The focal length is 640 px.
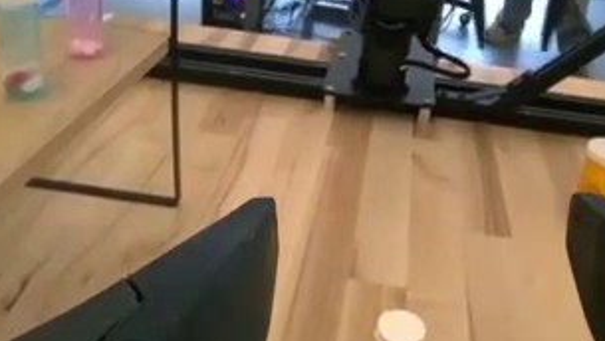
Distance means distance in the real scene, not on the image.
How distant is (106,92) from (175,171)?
17.7cm

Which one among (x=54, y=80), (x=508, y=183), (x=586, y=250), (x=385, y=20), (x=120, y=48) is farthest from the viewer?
(x=385, y=20)

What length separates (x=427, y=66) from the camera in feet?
2.468

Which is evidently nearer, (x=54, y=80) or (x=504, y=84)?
(x=54, y=80)

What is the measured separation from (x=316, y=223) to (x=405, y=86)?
263 millimetres

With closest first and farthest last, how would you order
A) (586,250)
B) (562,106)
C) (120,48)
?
(586,250) < (120,48) < (562,106)

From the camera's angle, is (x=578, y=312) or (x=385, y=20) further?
(x=385, y=20)

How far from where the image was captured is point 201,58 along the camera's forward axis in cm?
78.1

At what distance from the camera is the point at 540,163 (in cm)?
65.4

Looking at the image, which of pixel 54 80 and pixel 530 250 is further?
pixel 530 250

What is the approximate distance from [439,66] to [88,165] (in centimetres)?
42.4

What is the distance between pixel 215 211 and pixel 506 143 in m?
0.332

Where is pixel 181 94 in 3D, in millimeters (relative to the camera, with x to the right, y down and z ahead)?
(-133, -86, 729)

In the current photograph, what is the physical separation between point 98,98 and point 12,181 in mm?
85

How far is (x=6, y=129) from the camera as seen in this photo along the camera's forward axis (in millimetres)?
335

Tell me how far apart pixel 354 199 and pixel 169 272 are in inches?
19.54

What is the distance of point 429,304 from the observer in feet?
1.520

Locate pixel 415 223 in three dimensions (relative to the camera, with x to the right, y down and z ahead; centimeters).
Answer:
(9.8, 4.4, 54.7)

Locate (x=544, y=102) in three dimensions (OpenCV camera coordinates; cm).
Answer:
(29.4, -8.2, 75.0)

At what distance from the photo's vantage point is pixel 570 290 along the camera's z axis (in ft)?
1.584

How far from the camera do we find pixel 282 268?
487mm

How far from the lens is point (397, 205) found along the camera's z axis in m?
0.570

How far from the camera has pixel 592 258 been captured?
0.094 metres
